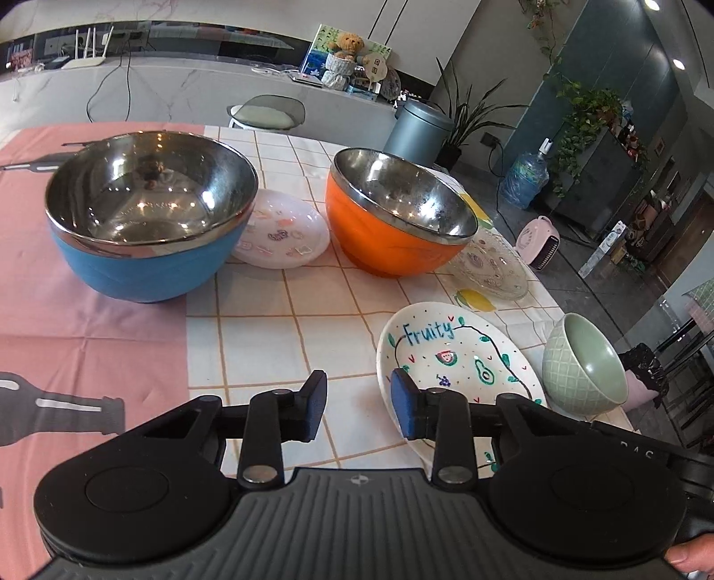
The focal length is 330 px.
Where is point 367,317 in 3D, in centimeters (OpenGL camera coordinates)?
(0.9, -1.5, -25.4)

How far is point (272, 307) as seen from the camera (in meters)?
0.224

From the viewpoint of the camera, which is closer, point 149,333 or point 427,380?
point 149,333

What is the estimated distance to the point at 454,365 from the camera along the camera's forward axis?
0.831ft

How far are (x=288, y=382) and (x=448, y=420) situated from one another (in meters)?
0.127

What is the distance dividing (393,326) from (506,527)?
0.195 m

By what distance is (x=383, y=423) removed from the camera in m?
0.194

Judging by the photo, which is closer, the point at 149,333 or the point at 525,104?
the point at 149,333

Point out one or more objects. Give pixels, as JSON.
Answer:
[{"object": "blue bowl", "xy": [147, 222]}]

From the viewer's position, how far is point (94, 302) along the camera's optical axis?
6.42 inches

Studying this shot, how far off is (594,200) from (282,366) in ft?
10.284

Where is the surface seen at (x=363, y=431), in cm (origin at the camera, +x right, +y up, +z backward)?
(0.4, -7.9, -18.5)

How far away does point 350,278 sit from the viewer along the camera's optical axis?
27.9cm

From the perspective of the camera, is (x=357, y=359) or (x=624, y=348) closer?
(x=357, y=359)

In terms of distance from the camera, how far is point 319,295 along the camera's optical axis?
0.250 meters

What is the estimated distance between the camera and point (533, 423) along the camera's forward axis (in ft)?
0.263

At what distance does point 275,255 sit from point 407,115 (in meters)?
1.321

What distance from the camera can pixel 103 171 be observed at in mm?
161
